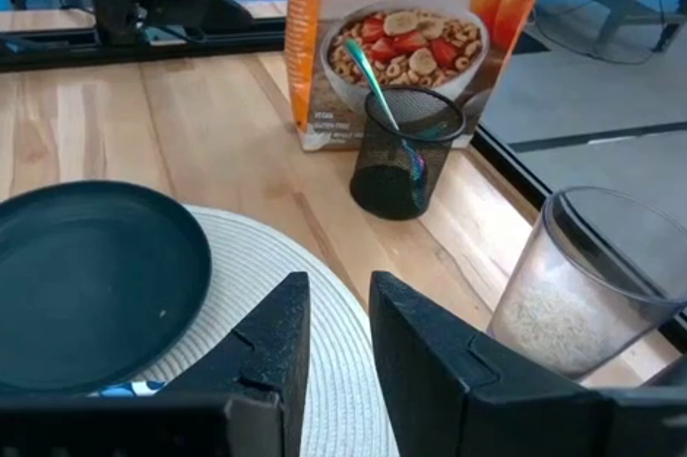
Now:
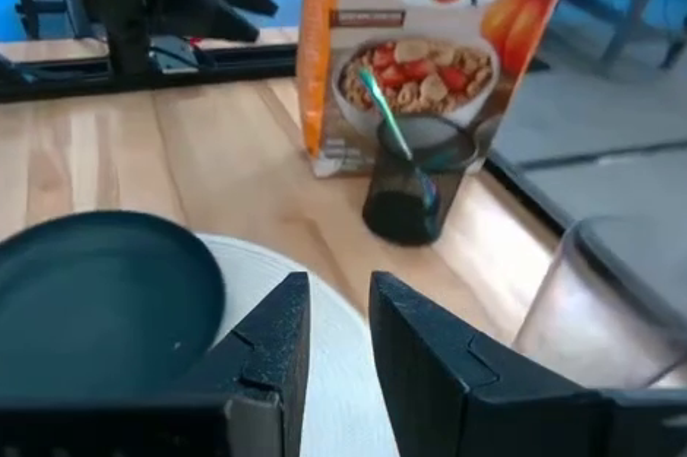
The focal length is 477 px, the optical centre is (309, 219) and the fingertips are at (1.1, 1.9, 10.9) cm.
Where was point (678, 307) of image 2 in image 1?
[652, 274]
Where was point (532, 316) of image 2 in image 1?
[512, 286]
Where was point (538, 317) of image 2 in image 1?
[518, 288]
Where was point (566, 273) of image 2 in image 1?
[546, 245]
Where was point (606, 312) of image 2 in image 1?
[582, 282]
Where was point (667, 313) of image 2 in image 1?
[641, 280]
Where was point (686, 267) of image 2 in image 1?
[662, 237]
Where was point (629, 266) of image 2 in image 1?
[607, 237]
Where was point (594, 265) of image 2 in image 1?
[572, 236]
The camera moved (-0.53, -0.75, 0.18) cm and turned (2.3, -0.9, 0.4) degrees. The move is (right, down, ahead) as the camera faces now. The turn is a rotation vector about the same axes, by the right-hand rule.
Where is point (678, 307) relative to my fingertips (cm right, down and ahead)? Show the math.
In image 1: (652, 274)
Lens distortion: small
Corrected for the turn = (652, 274) rotated by (-2.3, 0.9, -0.4) degrees = (666, 292)
Disparity in y = 292 - 307 = -15 px
Pixels from centre = 292 - 219 = 73 px
Depth = (focal length · move down - pixels from centre · move ahead) / disparity = (477 · (-0.75) - 73 · 0.18) / (-15) = (-357.75 - 13.14) / (-15) = -370.89 / (-15) = 24.7 cm
Right of the camera ≈ 19.4 cm
Down from the camera ≈ 4.6 cm
From the fingertips = (right, down, depth) - fingertips = (19.4, 4.6, 24.7) - (1.1, 1.9, 10.9) = (18.3, 2.7, 13.8) cm
Between the fingers? no
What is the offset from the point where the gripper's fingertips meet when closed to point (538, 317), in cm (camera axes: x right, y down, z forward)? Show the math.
In image 1: (518, 288)
Lens distortion: small, but there's too little parallax to triangulate reliably
Depth ≈ 28.7 cm
Right of the camera ≈ 13.9 cm
Down from the camera ≈ 6.0 cm
From the fingertips = (right, down, depth) - fingertips = (13.9, 6.0, 28.7) - (1.1, 1.9, 10.9) = (12.8, 4.1, 17.8) cm
Between the fingers? no
